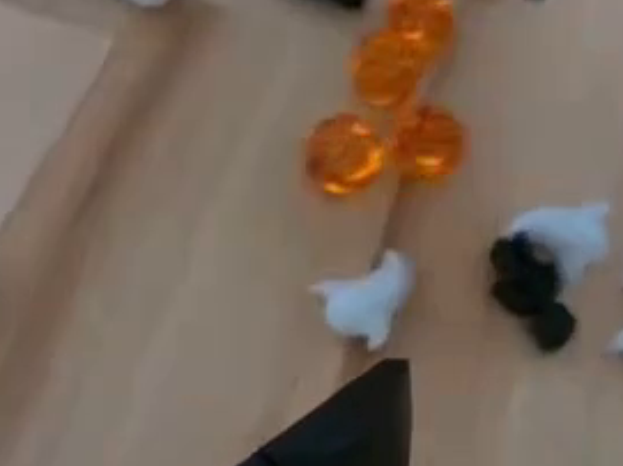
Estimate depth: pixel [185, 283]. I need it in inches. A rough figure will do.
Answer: Its depth is about 8 in.
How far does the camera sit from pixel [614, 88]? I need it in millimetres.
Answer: 249 mm or so.
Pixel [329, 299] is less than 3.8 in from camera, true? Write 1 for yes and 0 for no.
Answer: 0
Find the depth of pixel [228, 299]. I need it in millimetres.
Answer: Roughly 204 mm from the viewpoint.
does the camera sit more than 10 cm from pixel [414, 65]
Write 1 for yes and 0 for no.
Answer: 1
